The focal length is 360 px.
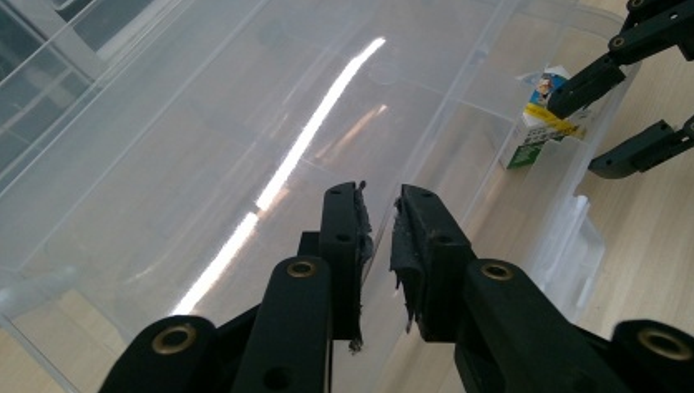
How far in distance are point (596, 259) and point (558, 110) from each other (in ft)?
0.313

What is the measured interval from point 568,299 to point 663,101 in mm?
231

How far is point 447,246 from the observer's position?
0.078 meters

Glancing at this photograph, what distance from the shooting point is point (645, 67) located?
0.332m

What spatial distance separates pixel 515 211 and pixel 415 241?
0.230m

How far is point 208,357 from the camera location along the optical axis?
58 mm

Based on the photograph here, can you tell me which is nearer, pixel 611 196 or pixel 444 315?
pixel 444 315

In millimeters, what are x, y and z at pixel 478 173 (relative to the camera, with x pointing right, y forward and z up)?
(112, 306, 20)

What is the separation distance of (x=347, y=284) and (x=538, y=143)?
24.6 cm

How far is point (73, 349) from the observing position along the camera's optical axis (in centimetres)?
28.9

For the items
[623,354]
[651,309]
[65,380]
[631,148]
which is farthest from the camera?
[65,380]

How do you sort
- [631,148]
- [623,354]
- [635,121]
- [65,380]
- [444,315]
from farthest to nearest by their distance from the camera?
1. [635,121]
2. [65,380]
3. [631,148]
4. [444,315]
5. [623,354]

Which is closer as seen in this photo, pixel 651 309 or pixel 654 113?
pixel 651 309

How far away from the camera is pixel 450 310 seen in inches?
3.21

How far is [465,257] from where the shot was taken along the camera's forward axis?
0.078 metres

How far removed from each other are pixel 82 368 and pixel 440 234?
0.331 m

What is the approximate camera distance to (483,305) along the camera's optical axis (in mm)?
65

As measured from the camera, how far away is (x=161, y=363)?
53 millimetres

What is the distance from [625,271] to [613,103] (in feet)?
0.423

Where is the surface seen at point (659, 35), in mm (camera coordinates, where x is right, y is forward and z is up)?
(165, 188, 85)

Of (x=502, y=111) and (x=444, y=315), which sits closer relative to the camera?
(x=444, y=315)

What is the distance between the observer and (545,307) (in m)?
0.062

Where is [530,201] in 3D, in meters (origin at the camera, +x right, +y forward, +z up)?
(0.149, 0.290, -0.004)
